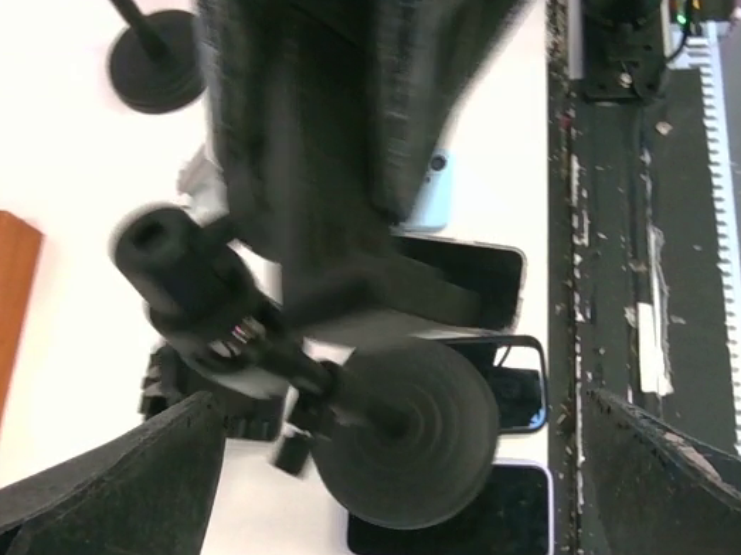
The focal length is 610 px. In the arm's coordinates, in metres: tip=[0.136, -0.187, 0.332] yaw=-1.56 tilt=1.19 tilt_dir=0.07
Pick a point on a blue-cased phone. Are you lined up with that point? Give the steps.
Blue-cased phone: pixel (435, 217)
Where the gripper would land if lowered straight down: (461, 467)
Offset right in the picture ≈ -0.023 m
Offset up in the picture ≈ 0.211 m
Picture right, in the arm's axes = (cos(yaw), sin(yaw)) = (cos(-1.56), sin(-1.56)) = (0.011, -1.000)
Picture up, in the arm's axes = (-sin(yaw), cos(yaw)) = (1.000, 0.011)
Move = offset right × picture right + offset up × picture up = -0.023 × (0.011, -1.000) + 0.211 × (1.000, 0.011) = (0.211, 0.025) m
Goal = tip + move = (0.136, -0.187) + (0.211, 0.025) = (0.347, -0.162) m
Length of the move = √(0.211² + 0.025²) = 0.212 m
Lined up (within 0.02 m)? 0.212 ≥ 0.02, so no
